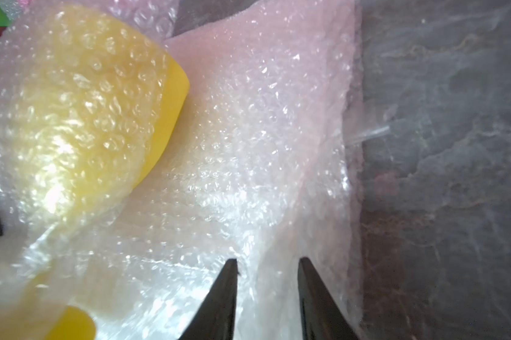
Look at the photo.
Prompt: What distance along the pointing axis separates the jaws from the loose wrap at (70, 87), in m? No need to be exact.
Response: Approximately 0.04 m.

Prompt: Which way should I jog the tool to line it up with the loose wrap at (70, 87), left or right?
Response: Left.

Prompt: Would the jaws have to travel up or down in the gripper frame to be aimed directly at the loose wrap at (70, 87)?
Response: Up.

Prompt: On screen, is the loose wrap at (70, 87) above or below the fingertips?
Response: Above.

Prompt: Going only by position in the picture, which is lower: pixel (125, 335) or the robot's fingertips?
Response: Pixel (125, 335).

